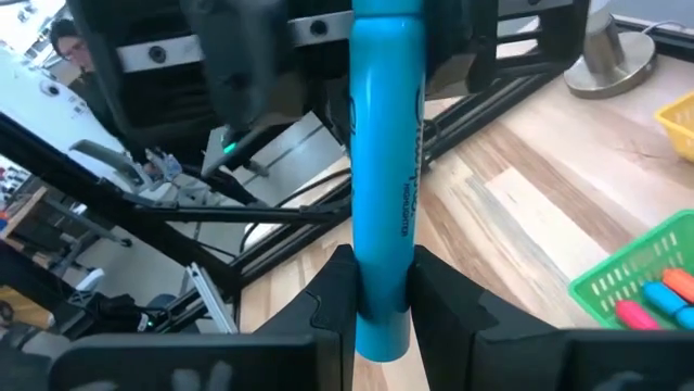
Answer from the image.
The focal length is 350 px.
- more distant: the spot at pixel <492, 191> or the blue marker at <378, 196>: The spot at pixel <492, 191>.
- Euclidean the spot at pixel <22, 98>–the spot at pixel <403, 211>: 14.1 ft.
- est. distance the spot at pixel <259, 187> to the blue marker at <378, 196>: 8.9 ft.
